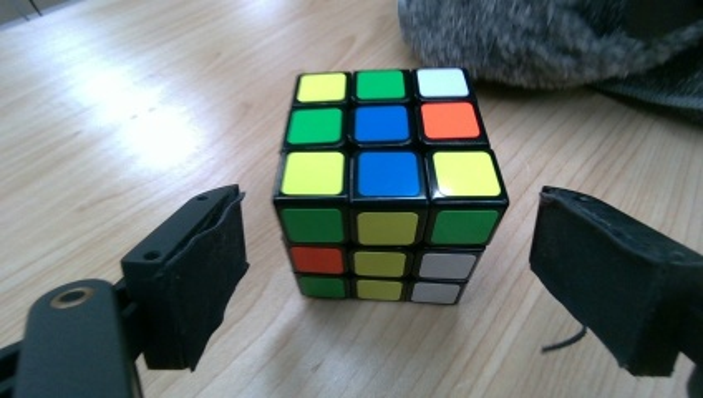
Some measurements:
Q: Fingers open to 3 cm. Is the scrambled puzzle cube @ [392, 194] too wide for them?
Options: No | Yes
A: Yes
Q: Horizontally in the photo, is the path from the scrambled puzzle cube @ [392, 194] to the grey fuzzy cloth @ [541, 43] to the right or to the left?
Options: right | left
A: right
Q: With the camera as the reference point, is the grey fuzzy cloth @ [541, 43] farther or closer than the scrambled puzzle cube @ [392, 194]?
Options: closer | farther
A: farther
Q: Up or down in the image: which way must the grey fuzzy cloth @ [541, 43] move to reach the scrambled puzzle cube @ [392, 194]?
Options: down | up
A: down
